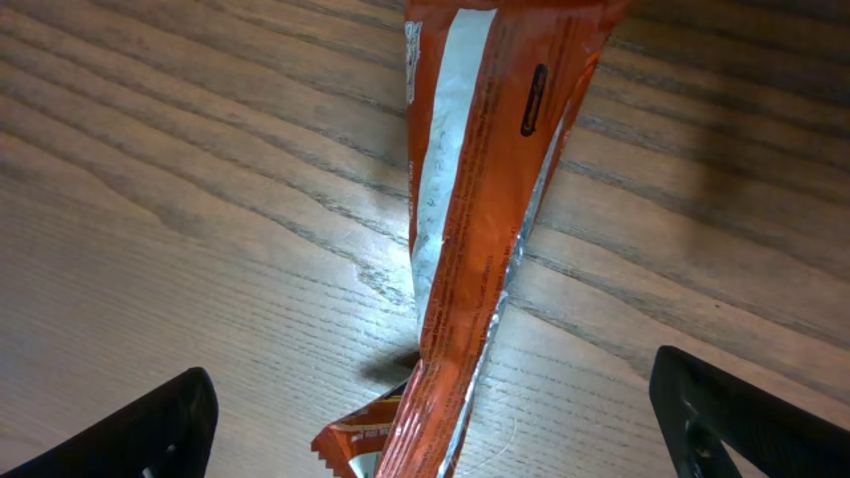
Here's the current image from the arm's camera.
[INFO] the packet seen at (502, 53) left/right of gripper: right
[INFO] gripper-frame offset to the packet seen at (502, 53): right 0.7 inches, then up 2.7 inches, then forward 1.0 inches
